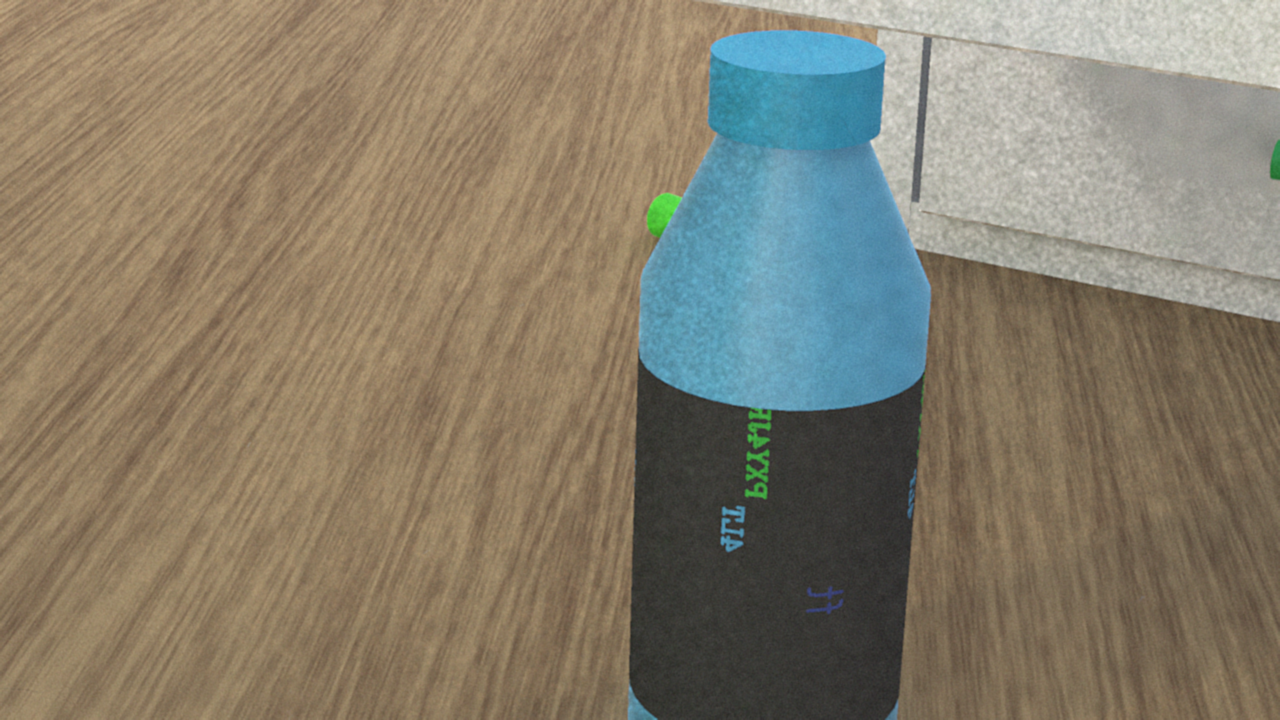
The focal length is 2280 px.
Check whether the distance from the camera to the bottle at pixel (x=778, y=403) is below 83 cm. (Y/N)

Y

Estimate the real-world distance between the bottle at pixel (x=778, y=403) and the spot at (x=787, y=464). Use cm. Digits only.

1.1

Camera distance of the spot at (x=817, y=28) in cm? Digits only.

98.5

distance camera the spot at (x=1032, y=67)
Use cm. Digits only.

66.6

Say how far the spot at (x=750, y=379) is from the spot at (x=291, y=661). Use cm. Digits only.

13.5

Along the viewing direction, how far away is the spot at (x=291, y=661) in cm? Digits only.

46.7

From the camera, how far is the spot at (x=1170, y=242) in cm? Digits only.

66.2

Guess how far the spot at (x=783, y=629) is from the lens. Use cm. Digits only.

40.2

